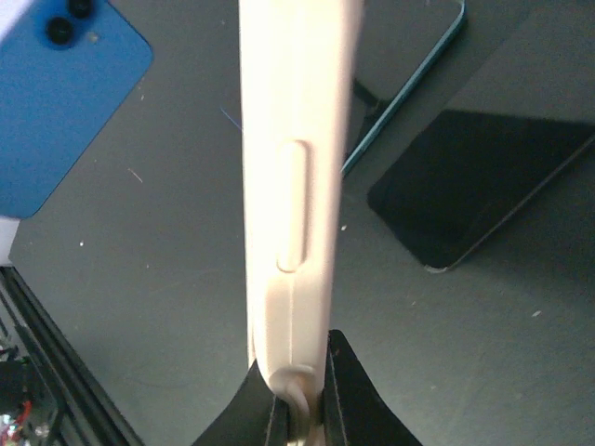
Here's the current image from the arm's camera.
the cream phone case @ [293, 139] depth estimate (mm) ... 51
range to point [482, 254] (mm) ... 191
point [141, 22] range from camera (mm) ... 486
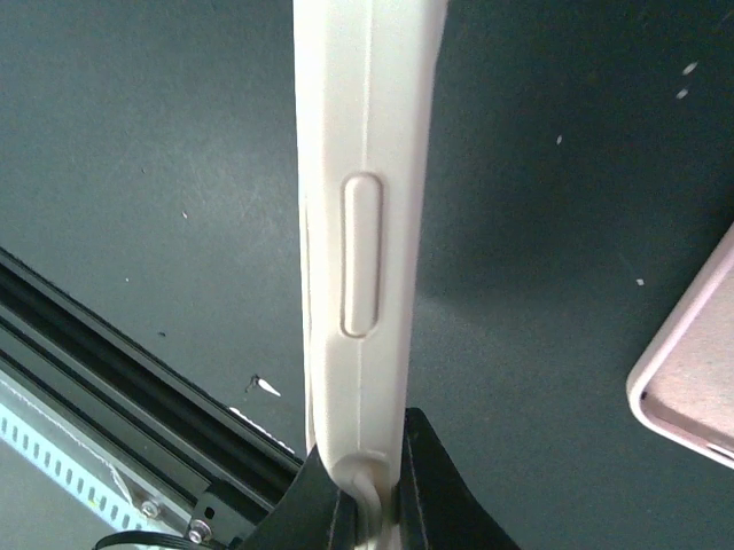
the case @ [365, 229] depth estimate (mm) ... 52
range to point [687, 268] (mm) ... 145
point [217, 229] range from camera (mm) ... 209
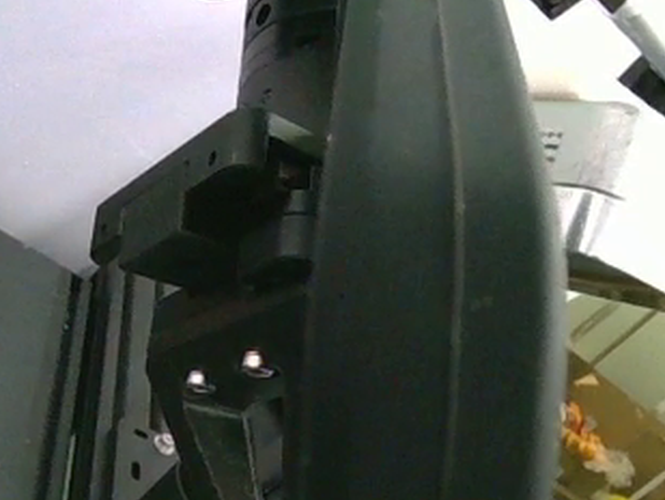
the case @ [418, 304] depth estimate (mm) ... 47
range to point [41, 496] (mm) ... 474
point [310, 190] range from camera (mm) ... 163
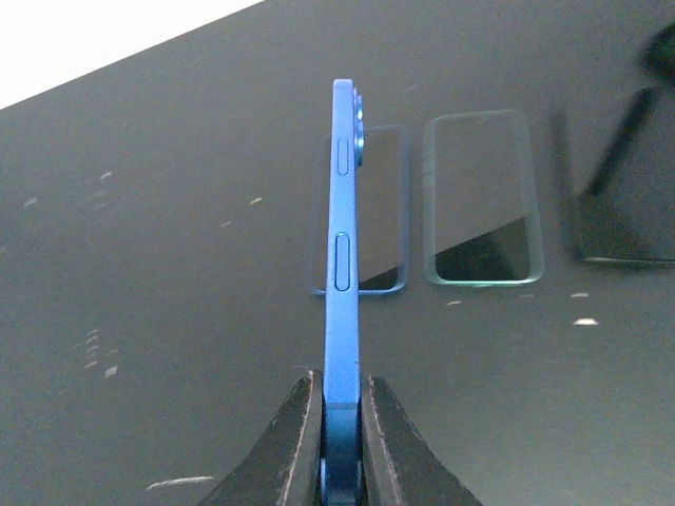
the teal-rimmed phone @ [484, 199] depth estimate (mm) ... 300
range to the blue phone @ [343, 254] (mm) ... 97
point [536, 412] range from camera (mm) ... 238
